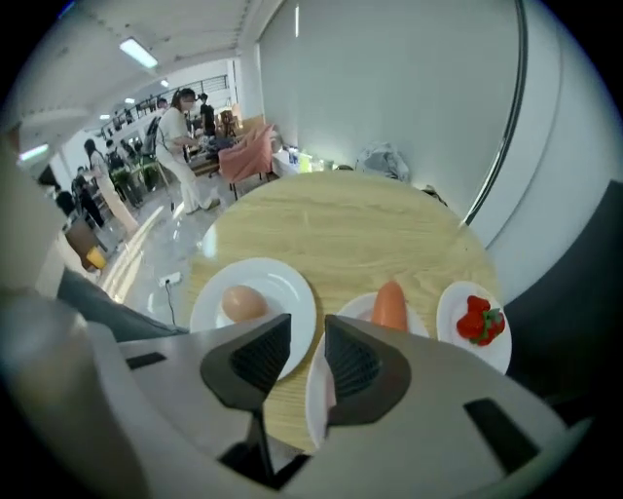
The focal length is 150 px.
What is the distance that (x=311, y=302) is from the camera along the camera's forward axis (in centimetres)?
16.3

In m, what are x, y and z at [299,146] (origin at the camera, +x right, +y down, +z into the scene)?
(-0.118, -1.143, 1.514)

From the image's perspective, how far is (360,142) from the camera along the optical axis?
819mm

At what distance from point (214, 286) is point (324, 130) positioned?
53.91 inches

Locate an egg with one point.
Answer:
(243, 302)

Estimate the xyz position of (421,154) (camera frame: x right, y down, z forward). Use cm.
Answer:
(53.0, -43.3, 53.4)

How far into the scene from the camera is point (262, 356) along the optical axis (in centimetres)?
7.2

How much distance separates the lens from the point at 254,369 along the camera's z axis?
64 mm

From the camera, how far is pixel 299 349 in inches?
5.11

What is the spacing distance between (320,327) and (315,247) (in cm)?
11.7

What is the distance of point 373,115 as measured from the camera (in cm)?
64.4

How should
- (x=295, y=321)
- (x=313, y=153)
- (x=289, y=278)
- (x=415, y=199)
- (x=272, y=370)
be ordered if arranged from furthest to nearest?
1. (x=313, y=153)
2. (x=415, y=199)
3. (x=289, y=278)
4. (x=295, y=321)
5. (x=272, y=370)

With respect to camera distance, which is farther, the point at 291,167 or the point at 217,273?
the point at 291,167

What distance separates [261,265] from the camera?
7.88 inches

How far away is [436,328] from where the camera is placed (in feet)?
0.423

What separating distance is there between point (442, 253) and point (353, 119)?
101.7 centimetres

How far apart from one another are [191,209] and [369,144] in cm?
211.8

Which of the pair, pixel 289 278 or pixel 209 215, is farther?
pixel 209 215
